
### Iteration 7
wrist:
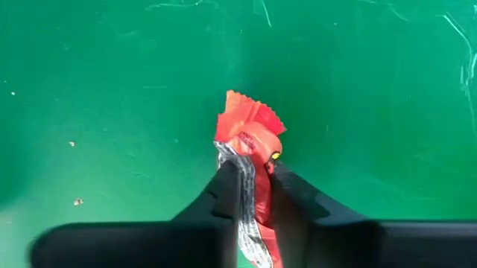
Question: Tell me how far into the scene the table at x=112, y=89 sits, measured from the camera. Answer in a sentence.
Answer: From the viewpoint of this photo, the table at x=112, y=89 is 10.3 cm away.

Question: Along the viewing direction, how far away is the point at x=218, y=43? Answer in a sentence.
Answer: From the lens, the point at x=218, y=43 is about 9.1 cm away.

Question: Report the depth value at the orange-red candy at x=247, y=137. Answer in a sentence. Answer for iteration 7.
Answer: The estimated depth of the orange-red candy at x=247, y=137 from the camera is 9.3 cm.


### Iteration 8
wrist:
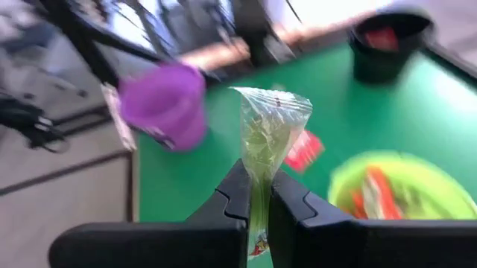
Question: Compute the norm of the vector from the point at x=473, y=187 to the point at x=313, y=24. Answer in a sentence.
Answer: The real-world distance between the point at x=473, y=187 and the point at x=313, y=24 is approximately 57.3 cm.

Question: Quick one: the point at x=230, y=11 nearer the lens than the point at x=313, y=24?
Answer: yes

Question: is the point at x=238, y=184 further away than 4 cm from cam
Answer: yes

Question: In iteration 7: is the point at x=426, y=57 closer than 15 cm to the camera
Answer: yes


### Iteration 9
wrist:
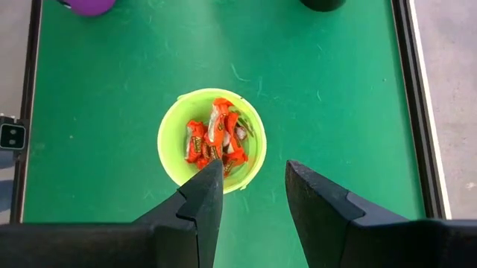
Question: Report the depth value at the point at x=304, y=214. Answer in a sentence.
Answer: The distance from the camera to the point at x=304, y=214 is 8.5 cm.

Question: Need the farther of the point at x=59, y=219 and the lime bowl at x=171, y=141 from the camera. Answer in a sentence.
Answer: In terms of distance to the camera, between the point at x=59, y=219 and the lime bowl at x=171, y=141 the larger belongs to the point at x=59, y=219.

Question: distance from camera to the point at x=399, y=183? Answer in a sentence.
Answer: The point at x=399, y=183 appears at a camera distance of 42.4 cm.

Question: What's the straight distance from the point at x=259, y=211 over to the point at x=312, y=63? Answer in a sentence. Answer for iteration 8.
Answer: Between the point at x=259, y=211 and the point at x=312, y=63, the distance is 60.9 cm.

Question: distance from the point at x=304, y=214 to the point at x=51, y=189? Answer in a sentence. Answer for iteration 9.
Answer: The direct distance between the point at x=304, y=214 and the point at x=51, y=189 works out to 51.7 cm.

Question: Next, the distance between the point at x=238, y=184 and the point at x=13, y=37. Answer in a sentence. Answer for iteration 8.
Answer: The real-world distance between the point at x=238, y=184 and the point at x=13, y=37 is approximately 272.2 cm.

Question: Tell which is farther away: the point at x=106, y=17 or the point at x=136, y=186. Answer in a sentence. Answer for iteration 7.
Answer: Of the pair the point at x=106, y=17 and the point at x=136, y=186, the one farther out is the point at x=136, y=186.

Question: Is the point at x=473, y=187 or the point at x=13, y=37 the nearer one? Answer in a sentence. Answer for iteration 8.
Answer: In the depth comparison of the point at x=473, y=187 and the point at x=13, y=37, the closer one is the point at x=473, y=187.

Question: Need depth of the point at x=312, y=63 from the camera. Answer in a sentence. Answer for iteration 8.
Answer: The point at x=312, y=63 has a depth from the camera of 63.0 cm.

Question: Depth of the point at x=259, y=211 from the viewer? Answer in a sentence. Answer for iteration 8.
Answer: The picture puts the point at x=259, y=211 at a depth of 9.2 cm.

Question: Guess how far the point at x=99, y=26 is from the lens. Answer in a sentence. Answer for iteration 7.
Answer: Seen from the camera, the point at x=99, y=26 lies at a depth of 9.6 cm.

